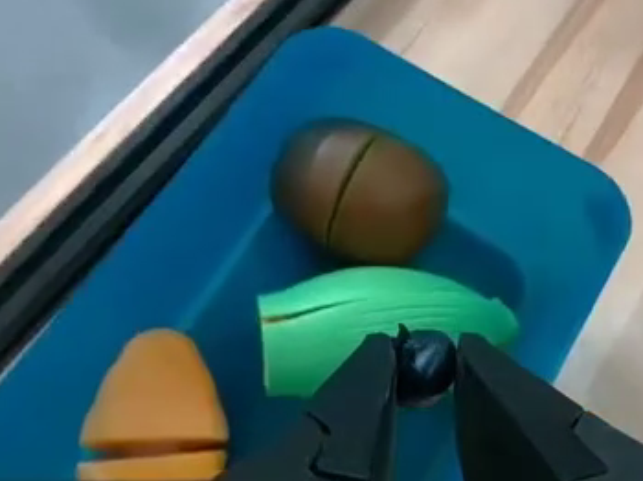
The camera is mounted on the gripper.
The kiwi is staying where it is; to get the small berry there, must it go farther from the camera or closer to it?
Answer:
Farther.
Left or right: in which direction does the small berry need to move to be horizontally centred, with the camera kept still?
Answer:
Left.
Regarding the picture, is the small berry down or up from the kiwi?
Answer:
Down.
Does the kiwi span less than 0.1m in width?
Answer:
Yes.
